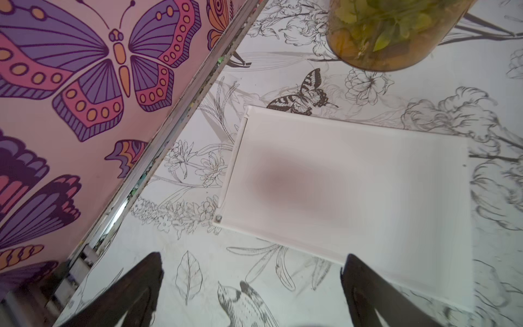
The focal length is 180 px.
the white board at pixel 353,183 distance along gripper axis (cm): 11.5
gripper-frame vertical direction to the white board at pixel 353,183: down
